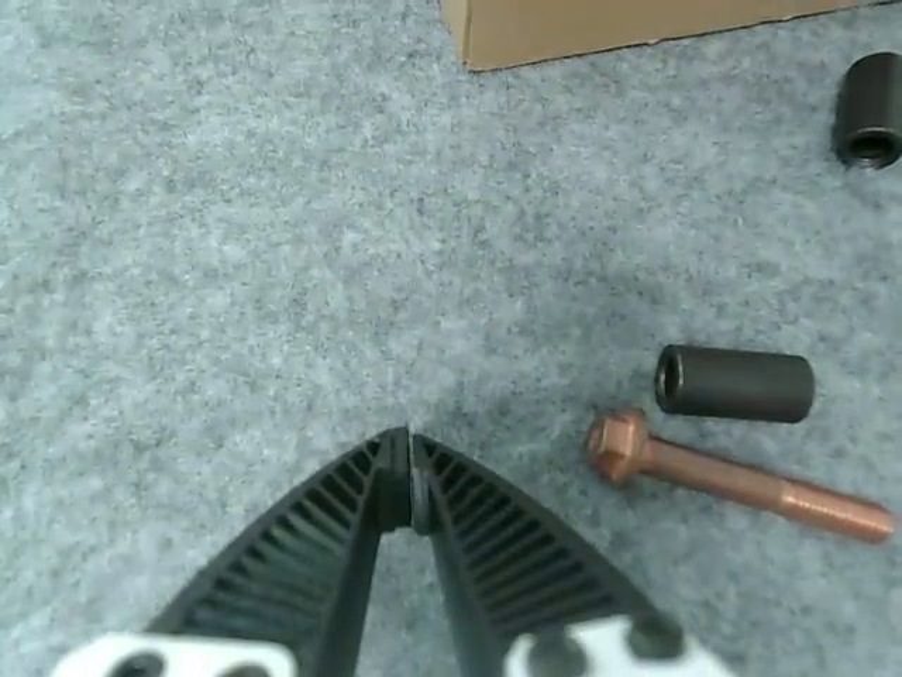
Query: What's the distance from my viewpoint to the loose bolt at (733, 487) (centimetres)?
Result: About 15.5 cm
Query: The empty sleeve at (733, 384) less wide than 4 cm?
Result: Yep
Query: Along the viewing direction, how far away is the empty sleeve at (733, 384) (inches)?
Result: About 6.2 in
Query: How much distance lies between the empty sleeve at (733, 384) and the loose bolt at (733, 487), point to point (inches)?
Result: About 1.0 in
